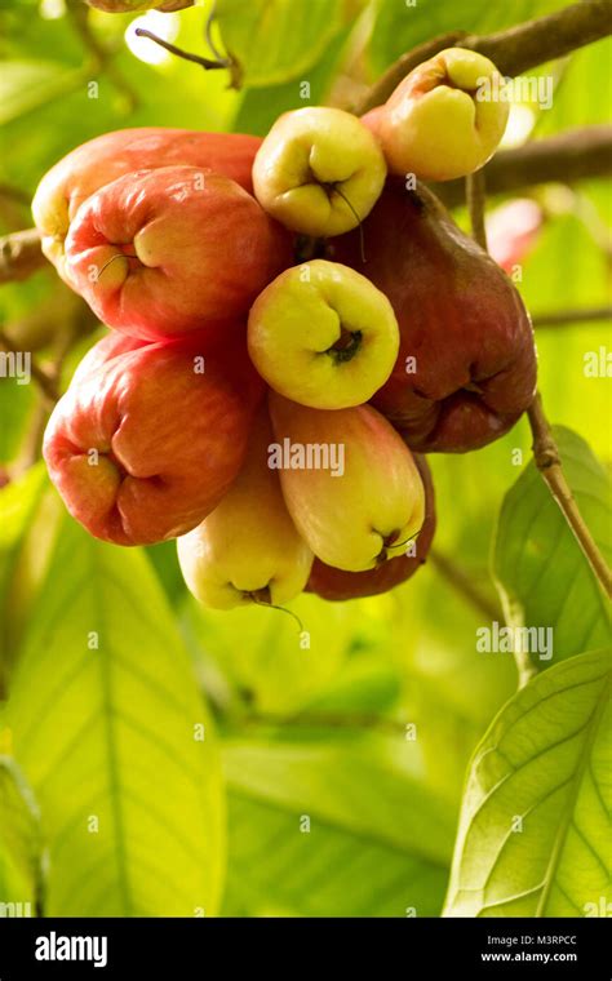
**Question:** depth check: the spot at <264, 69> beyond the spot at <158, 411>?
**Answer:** Yes.

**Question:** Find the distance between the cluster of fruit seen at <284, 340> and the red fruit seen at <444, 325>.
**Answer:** The Euclidean distance from the cluster of fruit seen at <284, 340> to the red fruit seen at <444, 325> measures 47mm.

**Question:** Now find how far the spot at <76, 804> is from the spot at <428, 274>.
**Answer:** The distance of the spot at <428, 274> from the spot at <76, 804> is about 226mm.

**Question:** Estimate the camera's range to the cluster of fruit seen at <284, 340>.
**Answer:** The depth of the cluster of fruit seen at <284, 340> is 452mm.

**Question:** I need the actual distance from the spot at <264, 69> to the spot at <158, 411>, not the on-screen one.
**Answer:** Taking depth into account, the spot at <264, 69> and the spot at <158, 411> are 157mm apart.

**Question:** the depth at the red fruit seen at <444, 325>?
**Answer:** By my estimate, the red fruit seen at <444, 325> is 476mm from the camera.

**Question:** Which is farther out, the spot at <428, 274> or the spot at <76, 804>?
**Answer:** Of the spot at <428, 274> and the spot at <76, 804>, the more remote from the camera is the spot at <76, 804>.

